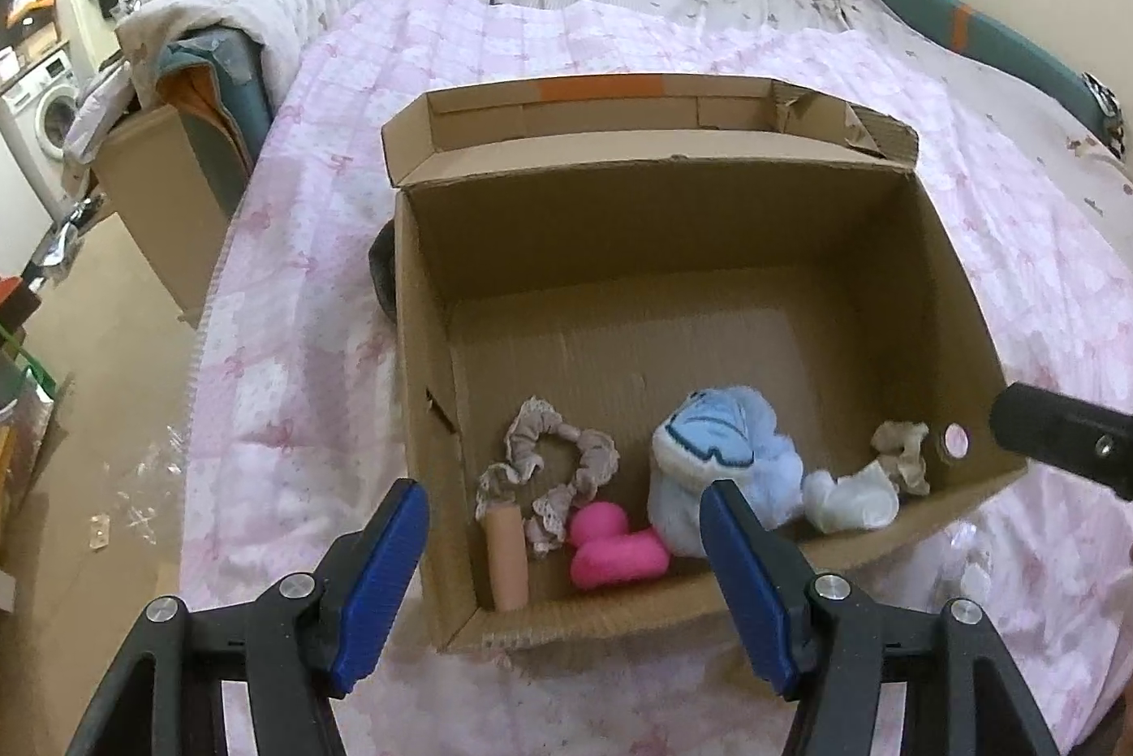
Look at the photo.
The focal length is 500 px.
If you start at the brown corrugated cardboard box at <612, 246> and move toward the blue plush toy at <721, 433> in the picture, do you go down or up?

Down

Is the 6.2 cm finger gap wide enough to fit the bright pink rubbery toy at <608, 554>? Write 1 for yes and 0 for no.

1

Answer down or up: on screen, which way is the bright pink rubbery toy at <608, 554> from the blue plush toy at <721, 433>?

Down

